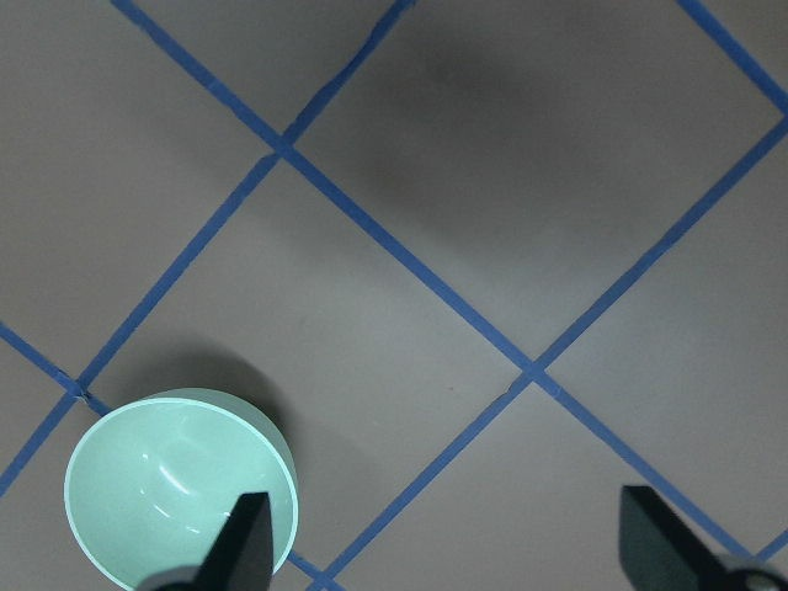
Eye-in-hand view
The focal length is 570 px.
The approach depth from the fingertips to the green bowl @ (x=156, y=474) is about 23.7 centimetres.
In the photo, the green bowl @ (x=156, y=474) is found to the left of the gripper.
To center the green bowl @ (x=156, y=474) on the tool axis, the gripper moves 18.6 centimetres left and 9.6 centimetres down.
